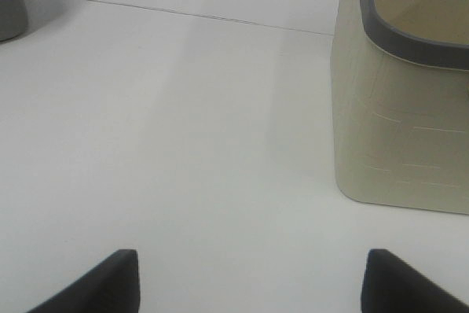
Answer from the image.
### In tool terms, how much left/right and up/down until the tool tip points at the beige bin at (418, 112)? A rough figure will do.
Right by 6 in, up by 0 in.

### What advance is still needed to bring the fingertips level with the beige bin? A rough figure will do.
Roughly 9 in.

